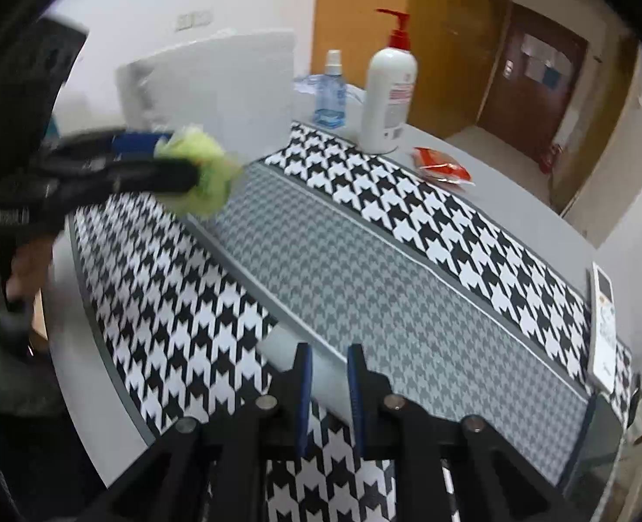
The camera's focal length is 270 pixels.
straight-line distance the table @ column 524, row 212 to the spot at column 389, row 99: 23 cm
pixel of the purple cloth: no purple cloth in this image
houndstooth cloth (x, y): column 415, row 230
